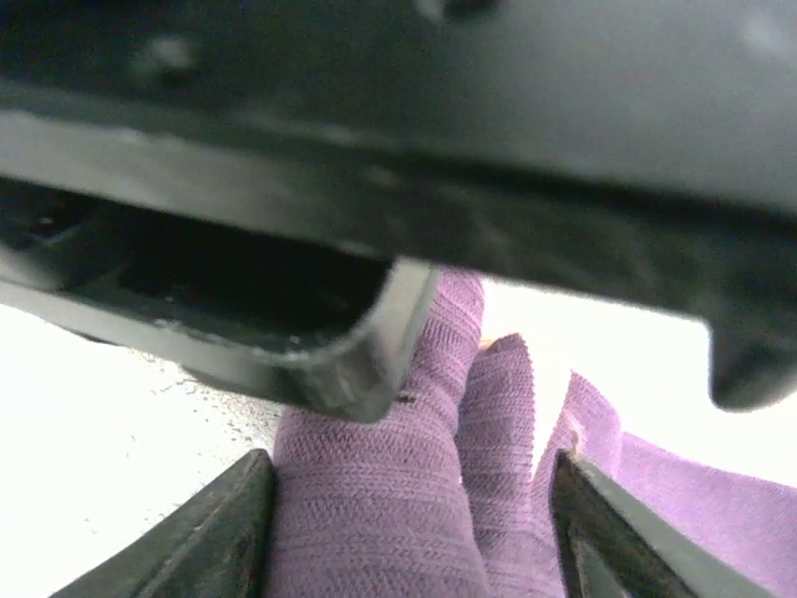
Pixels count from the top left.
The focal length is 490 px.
Prompt: what depth is the purple sock near (371, 516) at
Give it in centimetres.
Response: roughly 7.7 centimeters

Prompt: sideways move needed to align with the purple sock near (371, 516)? Give it in centimetres.
Response: 0.7 centimeters left

